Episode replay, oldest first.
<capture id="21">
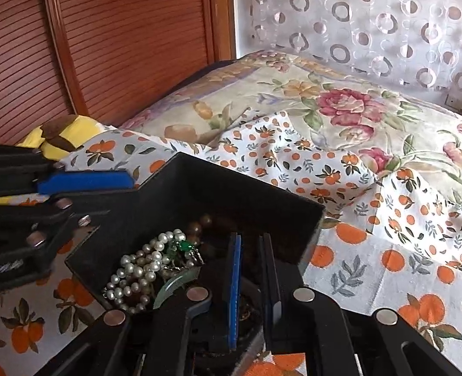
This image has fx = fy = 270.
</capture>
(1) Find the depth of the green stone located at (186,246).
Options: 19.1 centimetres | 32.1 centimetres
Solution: 19.1 centimetres
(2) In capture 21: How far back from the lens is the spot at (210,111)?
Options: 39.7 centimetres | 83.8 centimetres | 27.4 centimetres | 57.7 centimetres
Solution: 83.8 centimetres
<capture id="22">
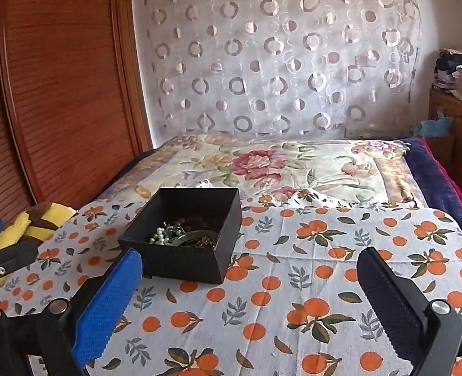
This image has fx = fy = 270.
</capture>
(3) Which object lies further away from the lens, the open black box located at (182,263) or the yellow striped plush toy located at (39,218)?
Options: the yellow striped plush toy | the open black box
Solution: the yellow striped plush toy
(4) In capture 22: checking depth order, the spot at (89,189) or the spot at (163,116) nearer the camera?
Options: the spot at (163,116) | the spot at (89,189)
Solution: the spot at (89,189)
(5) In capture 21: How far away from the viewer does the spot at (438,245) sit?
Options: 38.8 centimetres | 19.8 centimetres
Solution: 38.8 centimetres
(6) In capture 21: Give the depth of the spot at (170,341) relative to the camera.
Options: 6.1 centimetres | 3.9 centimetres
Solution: 6.1 centimetres
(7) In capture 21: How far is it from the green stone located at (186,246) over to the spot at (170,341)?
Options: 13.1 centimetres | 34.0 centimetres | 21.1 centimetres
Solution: 13.1 centimetres
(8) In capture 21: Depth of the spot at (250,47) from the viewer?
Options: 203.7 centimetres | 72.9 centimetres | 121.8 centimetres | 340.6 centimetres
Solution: 203.7 centimetres
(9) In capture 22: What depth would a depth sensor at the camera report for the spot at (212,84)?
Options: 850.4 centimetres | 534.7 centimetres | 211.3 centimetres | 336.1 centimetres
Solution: 211.3 centimetres
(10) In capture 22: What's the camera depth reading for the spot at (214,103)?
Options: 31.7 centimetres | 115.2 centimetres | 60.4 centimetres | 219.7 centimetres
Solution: 219.7 centimetres
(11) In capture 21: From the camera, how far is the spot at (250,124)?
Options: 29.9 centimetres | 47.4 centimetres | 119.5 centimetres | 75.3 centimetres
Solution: 75.3 centimetres
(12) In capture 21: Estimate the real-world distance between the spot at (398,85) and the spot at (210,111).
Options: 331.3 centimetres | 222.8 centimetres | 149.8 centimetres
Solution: 149.8 centimetres
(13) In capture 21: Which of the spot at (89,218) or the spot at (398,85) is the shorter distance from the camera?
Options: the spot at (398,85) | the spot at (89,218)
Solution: the spot at (89,218)
